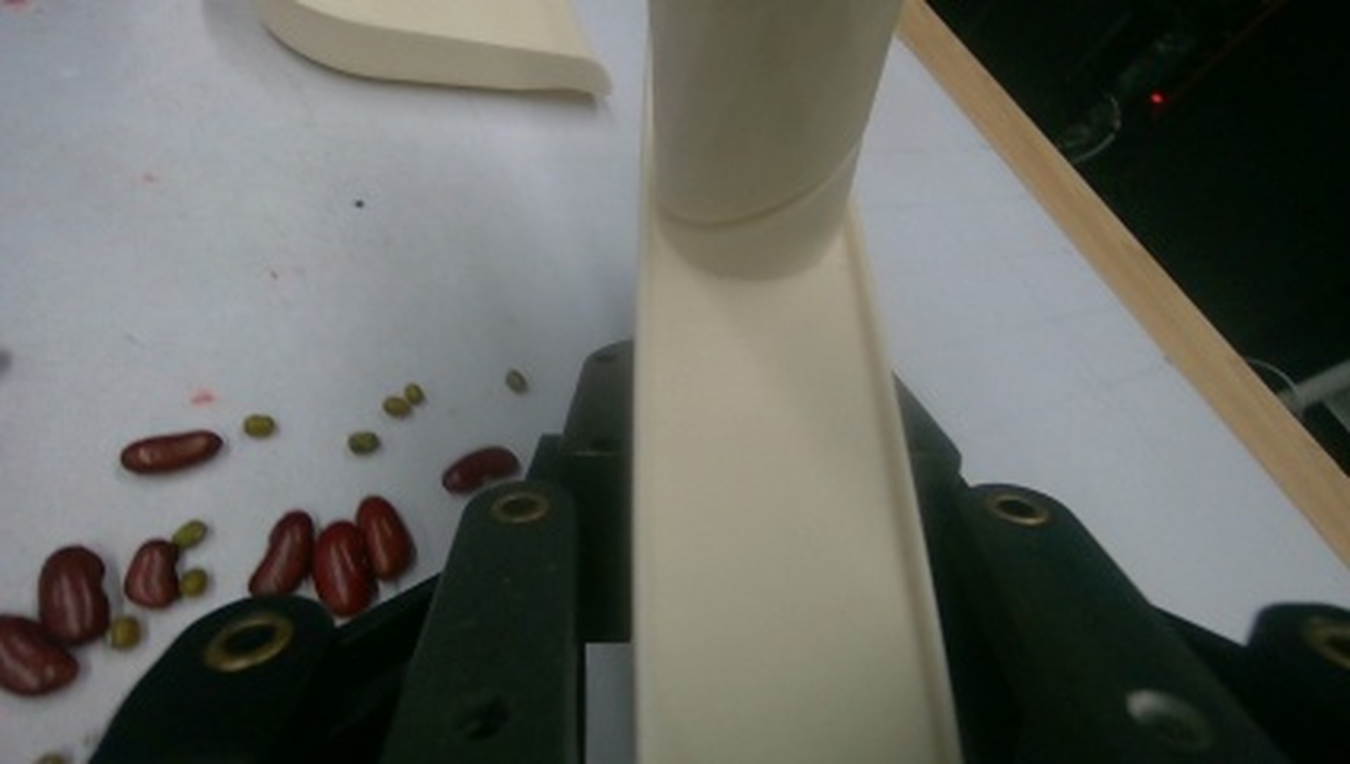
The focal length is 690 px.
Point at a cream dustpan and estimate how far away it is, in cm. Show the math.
Position in the image: (476, 42)
Edges: (270, 30), (588, 48)
Span in pixels = sqrt((588 - 270)**2 + (48 - 30)**2) = 319 px
Physical span ~ 9.7 cm
Depth = focal length * physical span / span in pixels = 690 * 9.7 / 319 = 21.0 cm
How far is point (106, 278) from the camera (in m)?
0.141
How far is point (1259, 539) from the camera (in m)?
0.228
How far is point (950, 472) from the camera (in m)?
0.082
